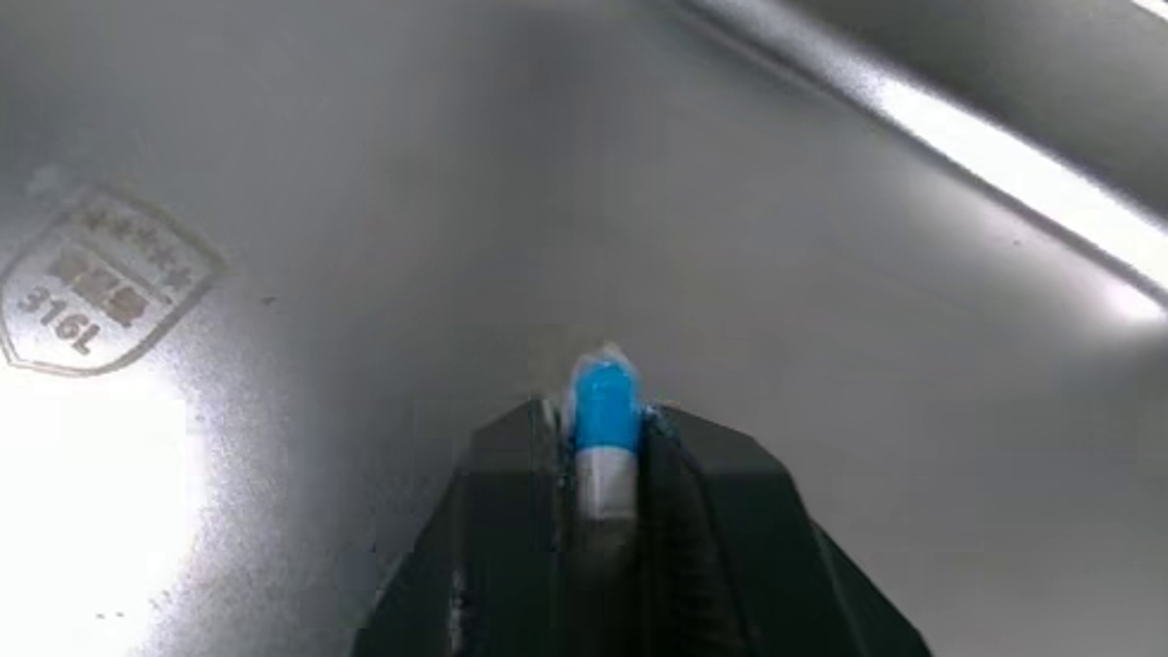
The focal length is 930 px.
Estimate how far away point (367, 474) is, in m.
0.103
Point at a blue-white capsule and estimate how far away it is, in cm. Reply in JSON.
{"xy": [600, 410], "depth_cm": 10.0}
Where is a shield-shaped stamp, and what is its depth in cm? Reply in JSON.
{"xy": [96, 279], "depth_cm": 10.8}
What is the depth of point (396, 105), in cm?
12.7
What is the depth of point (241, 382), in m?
0.106
